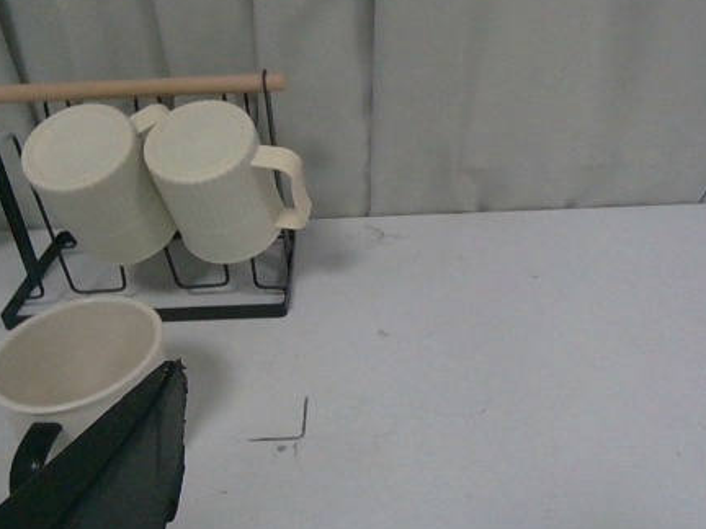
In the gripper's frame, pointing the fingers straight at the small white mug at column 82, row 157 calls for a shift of 20 cm left and 11 cm down.
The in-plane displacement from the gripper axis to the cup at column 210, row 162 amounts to 11 cm left and 11 cm down.
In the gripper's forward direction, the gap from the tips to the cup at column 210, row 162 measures 30 cm.
